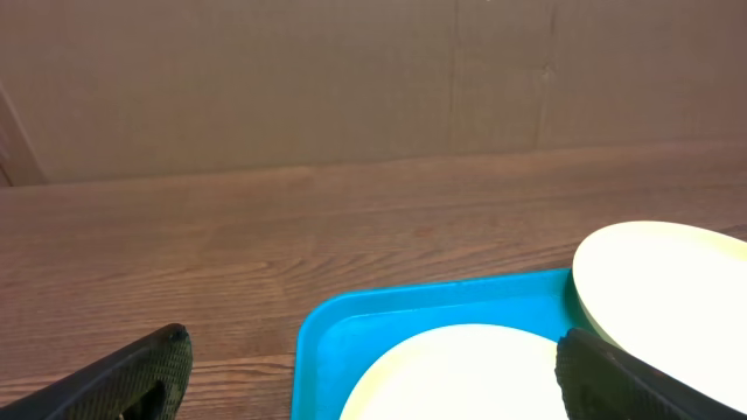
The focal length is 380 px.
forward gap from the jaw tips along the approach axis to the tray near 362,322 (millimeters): 174
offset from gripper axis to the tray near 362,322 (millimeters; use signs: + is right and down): [-10, 153]
